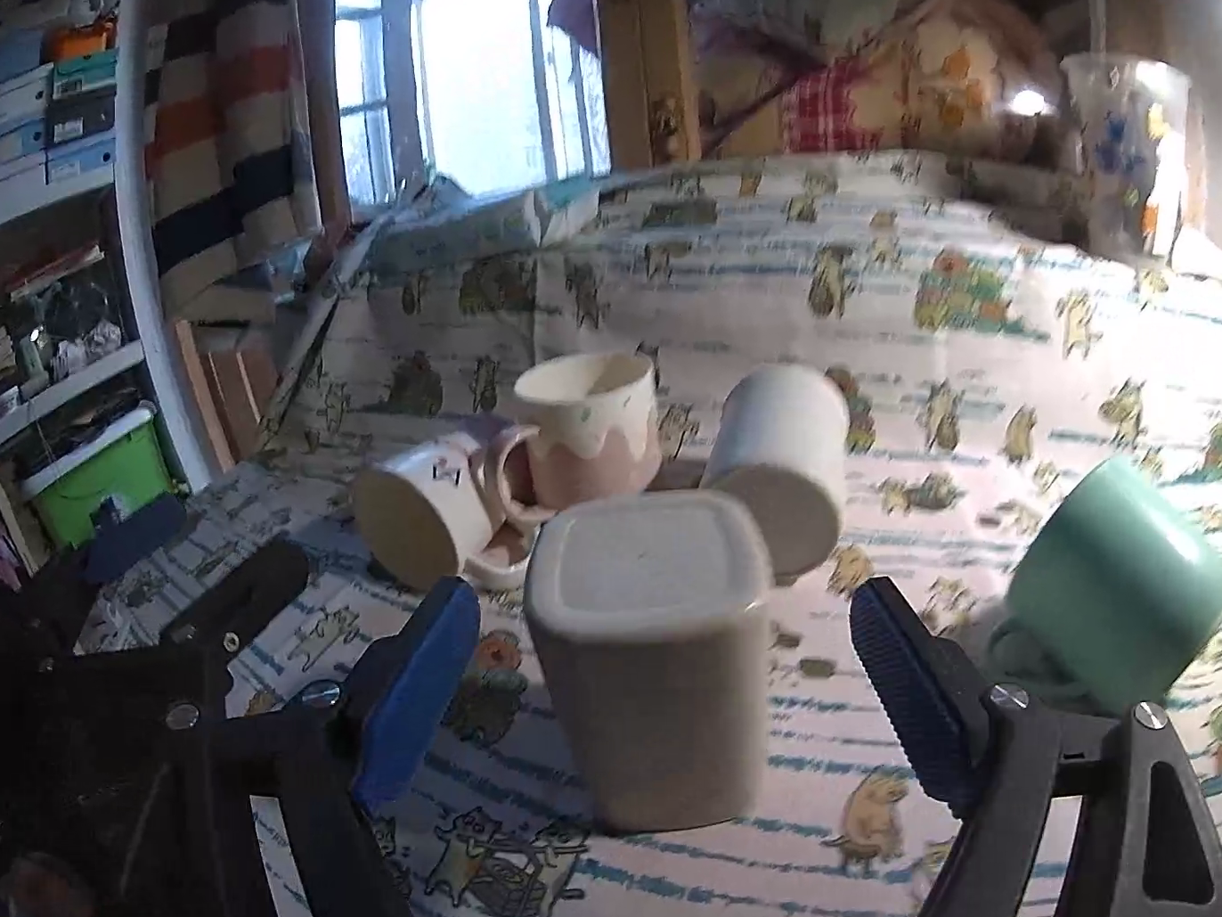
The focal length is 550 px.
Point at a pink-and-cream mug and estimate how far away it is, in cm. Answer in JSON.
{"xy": [584, 409], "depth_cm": 28.3}
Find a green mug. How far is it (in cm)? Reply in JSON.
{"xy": [1119, 590], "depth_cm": 14.6}
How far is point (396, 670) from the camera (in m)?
0.079
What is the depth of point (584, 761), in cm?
13.9
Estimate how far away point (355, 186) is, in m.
1.183
